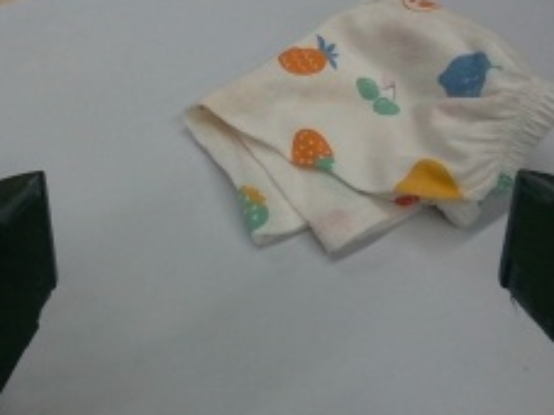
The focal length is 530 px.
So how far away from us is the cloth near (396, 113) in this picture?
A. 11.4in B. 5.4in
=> A.
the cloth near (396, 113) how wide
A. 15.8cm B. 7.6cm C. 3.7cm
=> A.
